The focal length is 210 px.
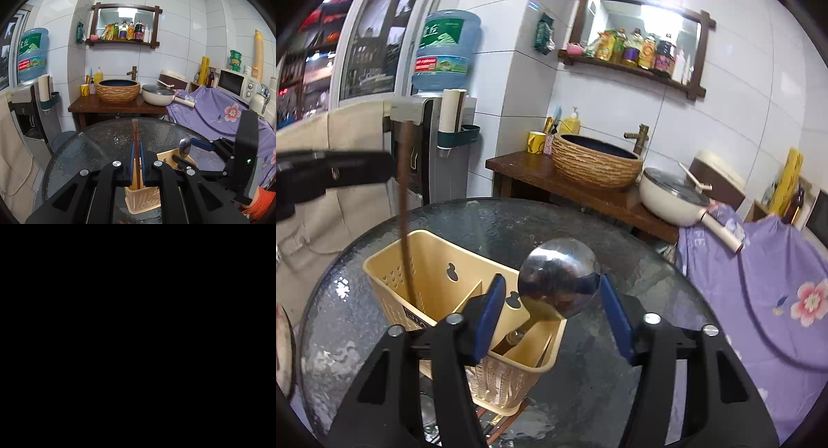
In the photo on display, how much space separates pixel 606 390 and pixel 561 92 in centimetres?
124.0

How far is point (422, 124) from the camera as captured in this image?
623mm

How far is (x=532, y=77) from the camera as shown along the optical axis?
2.698 ft

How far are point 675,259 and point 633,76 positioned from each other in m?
0.88

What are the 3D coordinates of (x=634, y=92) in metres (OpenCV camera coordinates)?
(0.413, -0.653, 0.861)

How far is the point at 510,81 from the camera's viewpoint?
725mm

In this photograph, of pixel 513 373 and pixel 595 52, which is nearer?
pixel 513 373

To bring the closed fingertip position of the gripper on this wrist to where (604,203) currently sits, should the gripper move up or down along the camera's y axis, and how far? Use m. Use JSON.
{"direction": "up", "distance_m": 0.102}

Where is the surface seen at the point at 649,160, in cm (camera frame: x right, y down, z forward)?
(49.7, -32.0, 97.6)

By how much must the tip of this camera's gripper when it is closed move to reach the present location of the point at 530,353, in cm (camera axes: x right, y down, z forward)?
(-2.0, 7.8, 3.1)

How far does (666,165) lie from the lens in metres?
0.94

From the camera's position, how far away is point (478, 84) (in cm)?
76.5

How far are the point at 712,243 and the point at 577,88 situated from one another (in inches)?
38.57

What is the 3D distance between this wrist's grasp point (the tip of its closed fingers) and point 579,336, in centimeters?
19.6

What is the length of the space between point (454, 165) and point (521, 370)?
0.96m

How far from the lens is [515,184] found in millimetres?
878

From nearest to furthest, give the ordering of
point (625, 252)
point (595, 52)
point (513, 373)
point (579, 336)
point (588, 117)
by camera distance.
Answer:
point (513, 373) → point (579, 336) → point (625, 252) → point (595, 52) → point (588, 117)

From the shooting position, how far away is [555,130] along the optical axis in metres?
1.00

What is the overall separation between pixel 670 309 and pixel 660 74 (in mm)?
935

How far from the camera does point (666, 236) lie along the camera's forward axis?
63.7 cm

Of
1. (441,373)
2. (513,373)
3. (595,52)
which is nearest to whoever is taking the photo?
(441,373)

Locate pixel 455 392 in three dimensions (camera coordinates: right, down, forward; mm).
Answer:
(-26, 47, 39)

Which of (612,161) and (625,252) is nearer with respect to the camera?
(625,252)

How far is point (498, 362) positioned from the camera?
3.48 inches

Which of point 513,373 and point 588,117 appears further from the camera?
point 588,117

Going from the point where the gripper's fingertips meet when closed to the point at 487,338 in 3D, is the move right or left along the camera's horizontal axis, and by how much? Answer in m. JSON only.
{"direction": "left", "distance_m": 0.028}

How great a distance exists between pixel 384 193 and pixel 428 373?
1078mm
